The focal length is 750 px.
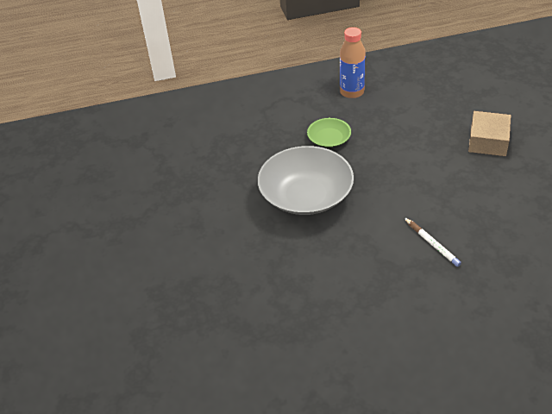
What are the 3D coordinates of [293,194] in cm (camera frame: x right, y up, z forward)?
(3.1, 2.2, 128.8)

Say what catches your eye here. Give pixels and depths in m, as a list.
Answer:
- pen (434, 242): 1.184 m
- bowl (305, 179): 1.311 m
- box (490, 133): 1.316 m

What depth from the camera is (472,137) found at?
1316 mm

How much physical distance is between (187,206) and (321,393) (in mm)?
429

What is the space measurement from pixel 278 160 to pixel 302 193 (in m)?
0.074

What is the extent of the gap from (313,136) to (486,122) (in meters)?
0.314

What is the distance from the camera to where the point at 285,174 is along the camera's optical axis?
1.313 meters

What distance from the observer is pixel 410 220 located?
1.223m

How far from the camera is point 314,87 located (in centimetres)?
150.4

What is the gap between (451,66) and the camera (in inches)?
60.01

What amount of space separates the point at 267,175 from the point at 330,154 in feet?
0.382

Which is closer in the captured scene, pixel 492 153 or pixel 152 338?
pixel 152 338

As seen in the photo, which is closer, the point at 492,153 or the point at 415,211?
the point at 415,211

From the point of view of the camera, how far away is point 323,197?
4.195ft

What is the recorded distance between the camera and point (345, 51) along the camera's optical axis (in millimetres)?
1406

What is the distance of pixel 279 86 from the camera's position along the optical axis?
1.513 m

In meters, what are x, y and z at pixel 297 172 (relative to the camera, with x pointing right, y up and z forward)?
(0.039, 0.060, 1.319)
